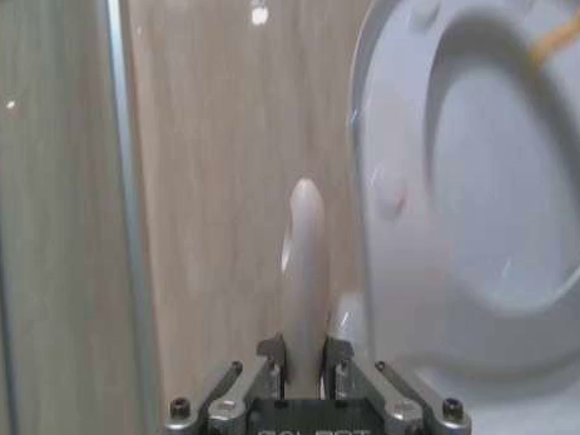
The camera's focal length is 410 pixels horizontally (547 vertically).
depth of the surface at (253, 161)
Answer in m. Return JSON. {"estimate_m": 0.88}
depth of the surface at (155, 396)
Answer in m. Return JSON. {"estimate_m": 0.83}
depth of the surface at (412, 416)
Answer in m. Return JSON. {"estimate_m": 0.12}
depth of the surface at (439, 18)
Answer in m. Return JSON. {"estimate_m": 0.59}
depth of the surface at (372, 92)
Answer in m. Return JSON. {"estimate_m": 0.57}
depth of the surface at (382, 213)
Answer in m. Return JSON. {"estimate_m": 0.51}
